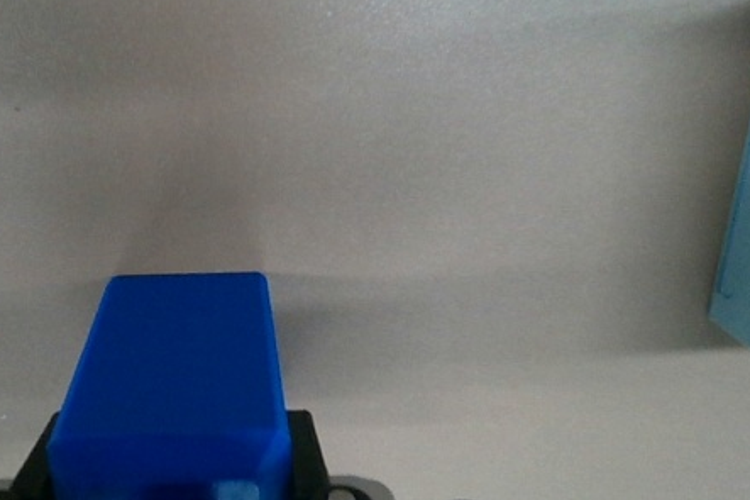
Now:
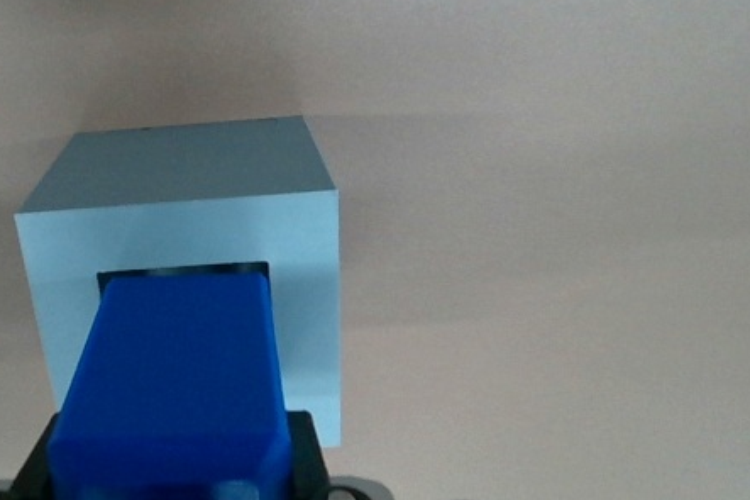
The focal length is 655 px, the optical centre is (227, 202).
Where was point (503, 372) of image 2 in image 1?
out of view
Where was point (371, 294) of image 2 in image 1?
out of view
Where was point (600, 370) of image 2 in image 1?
out of view
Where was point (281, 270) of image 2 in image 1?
out of view
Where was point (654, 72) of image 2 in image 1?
out of view
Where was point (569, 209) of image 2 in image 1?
out of view
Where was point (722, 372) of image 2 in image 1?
out of view
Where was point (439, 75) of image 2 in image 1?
out of view
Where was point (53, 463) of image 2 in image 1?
on the gripper
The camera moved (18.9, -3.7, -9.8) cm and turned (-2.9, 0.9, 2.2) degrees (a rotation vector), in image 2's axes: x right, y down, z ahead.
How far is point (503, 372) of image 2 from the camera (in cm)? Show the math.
Same point in image 1: out of view, so can't triangulate
Estimated depth ≈ 30.1 cm
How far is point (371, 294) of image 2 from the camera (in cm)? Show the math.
Same point in image 1: out of view, so can't triangulate
Estimated depth ≈ 28.4 cm
